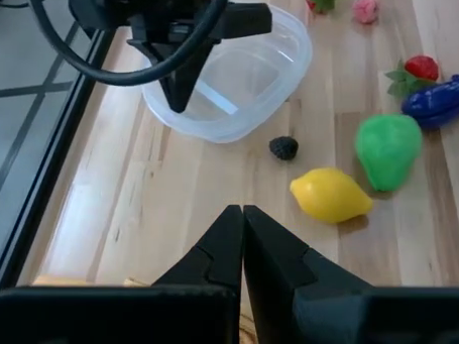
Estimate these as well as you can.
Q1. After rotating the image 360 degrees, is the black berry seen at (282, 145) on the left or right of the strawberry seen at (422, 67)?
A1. left

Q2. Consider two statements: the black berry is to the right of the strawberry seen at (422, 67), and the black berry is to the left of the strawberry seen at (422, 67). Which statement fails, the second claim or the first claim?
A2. the first claim

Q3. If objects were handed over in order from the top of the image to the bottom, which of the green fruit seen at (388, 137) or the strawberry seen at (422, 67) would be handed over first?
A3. the strawberry

